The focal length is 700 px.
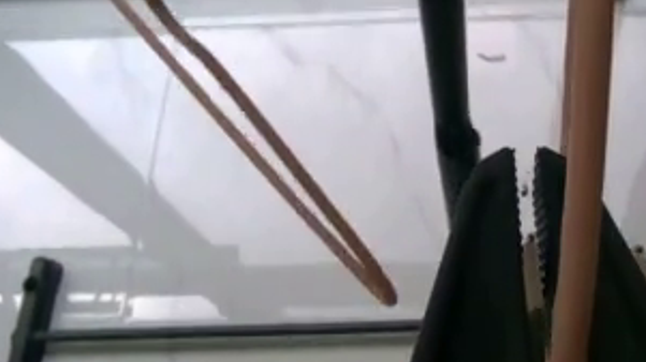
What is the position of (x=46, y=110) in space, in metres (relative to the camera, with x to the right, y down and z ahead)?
(-0.503, -0.133, 1.429)

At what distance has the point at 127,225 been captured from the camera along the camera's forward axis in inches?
50.64

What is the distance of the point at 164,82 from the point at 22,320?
483 millimetres

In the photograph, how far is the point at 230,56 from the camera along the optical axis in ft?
4.574

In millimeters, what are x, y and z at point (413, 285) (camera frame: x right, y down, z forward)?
(150, 170, 1126)

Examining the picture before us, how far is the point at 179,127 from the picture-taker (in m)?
1.353

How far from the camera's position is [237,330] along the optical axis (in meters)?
1.156

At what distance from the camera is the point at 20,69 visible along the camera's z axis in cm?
148.7

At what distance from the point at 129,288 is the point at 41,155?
329 mm

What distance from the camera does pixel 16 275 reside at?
1.289 metres

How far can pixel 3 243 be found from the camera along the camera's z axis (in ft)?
4.331

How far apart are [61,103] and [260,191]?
448 mm

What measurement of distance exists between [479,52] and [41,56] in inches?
33.64

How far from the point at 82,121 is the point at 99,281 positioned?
1.071ft

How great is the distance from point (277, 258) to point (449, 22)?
0.896 m

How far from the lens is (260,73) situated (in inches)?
53.94

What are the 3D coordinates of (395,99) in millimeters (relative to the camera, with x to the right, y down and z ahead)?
(139, -151, 1284)

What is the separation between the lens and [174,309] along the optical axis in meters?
1.200
